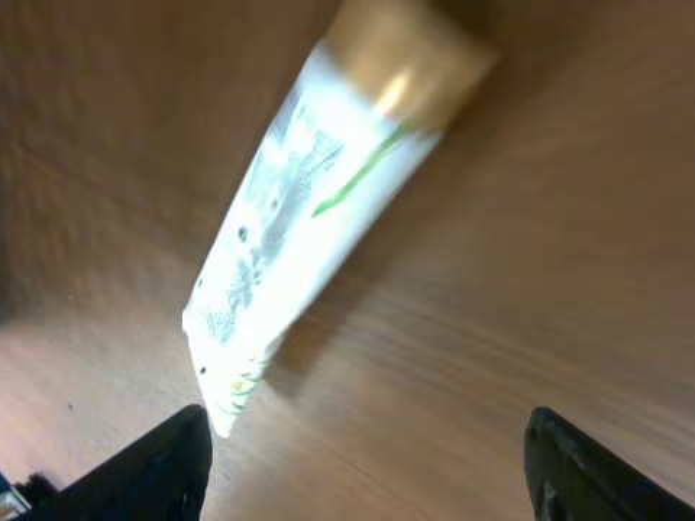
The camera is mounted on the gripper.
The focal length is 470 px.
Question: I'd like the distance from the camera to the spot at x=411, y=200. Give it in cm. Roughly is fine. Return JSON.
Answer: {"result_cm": 20}

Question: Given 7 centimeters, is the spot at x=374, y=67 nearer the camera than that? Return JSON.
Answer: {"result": false}

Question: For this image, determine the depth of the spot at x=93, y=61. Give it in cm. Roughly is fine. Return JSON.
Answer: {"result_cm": 30}

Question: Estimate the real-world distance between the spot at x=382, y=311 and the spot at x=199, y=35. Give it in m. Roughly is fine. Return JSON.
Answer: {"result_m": 0.17}

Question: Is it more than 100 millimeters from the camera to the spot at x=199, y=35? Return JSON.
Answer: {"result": true}

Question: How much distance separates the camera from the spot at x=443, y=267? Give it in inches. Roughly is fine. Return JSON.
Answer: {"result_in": 8}

